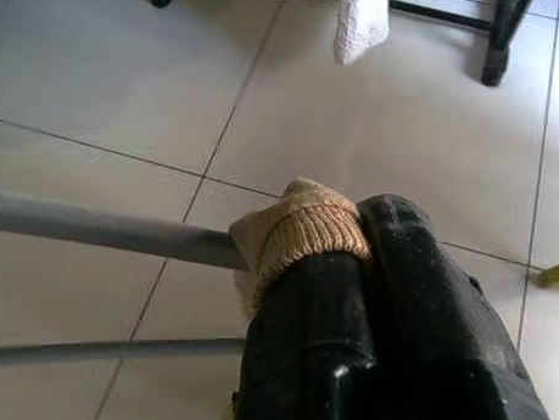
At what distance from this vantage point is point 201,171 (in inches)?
32.86

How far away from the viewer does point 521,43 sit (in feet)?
2.999

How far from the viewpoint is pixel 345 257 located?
0.221 feet

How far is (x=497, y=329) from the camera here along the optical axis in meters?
0.064

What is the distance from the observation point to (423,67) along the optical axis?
90.1 cm

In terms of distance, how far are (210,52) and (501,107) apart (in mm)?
550

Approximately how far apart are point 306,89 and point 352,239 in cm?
85.1

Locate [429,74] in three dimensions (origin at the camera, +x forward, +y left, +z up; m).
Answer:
(0.894, -0.280, 0.253)

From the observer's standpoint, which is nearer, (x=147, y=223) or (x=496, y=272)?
(x=147, y=223)

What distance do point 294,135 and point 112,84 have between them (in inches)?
13.98

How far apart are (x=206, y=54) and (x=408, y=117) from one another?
0.399 m

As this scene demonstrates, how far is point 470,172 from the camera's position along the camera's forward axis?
2.650 ft

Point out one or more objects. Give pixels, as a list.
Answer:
- hanger bar (70,223)

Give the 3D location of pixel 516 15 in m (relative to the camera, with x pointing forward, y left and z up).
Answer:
(0.798, -0.402, 0.330)

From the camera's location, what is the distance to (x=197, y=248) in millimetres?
101

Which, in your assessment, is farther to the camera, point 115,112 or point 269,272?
point 115,112

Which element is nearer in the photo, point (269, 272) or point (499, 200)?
point (269, 272)

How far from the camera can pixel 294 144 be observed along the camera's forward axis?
847 mm
